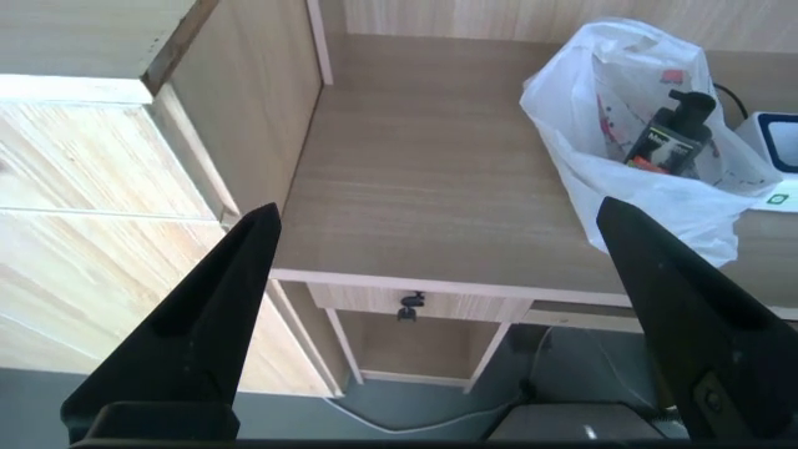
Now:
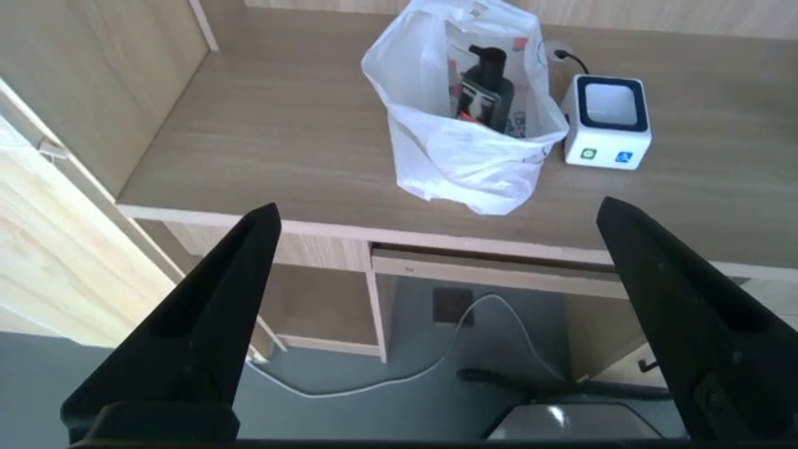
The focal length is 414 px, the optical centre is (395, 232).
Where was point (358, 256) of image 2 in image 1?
[514, 310]
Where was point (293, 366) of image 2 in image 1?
[371, 399]
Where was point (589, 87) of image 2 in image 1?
[771, 126]
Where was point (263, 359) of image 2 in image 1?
[340, 394]
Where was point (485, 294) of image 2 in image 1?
hidden
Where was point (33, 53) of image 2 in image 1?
[224, 117]
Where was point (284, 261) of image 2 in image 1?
[426, 314]
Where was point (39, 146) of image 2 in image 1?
[222, 218]
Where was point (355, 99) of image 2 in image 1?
[496, 137]
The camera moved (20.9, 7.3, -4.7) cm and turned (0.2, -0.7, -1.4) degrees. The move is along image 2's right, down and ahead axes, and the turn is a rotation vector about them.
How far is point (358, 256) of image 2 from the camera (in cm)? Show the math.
Match in image 1: (514, 310)
Lens distortion: small
With the camera's turn undone = (514, 310) rotated by (-0.2, 0.7, 1.4) degrees = (518, 315)
Shift in x = 518 - 358 = 160 px
Pixels from centre = 518 - 395 = 123 px
Depth = (focal length * move right - pixels from centre * move ahead) / shift = (414 * 20.9 - 123 * (-4.7)) / 160 = (8652.6 - (-578.1)) / 160 = 9230.7 / 160 = 57.7 cm
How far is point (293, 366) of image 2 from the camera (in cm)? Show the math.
Match in image 1: (371, 399)
Lens distortion: small
With the camera's turn undone = (371, 399) rotated by (-0.2, 0.7, 1.4) degrees = (372, 400)
Shift in x = 372 - 293 = 79 px
Pixels from centre = 372 - 395 = -23 px
Depth = (focal length * move right - pixels from centre * move ahead) / shift = (414 * 20.9 - (-23) * (-4.7)) / 79 = (8652.6 - 108.1) / 79 = 8544.5 / 79 = 108.2 cm
